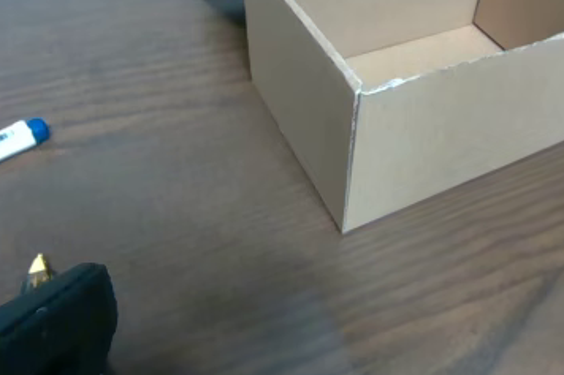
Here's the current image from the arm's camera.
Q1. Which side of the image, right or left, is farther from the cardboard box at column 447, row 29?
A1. left

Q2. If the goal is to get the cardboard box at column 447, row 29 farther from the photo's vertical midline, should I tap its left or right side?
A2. left

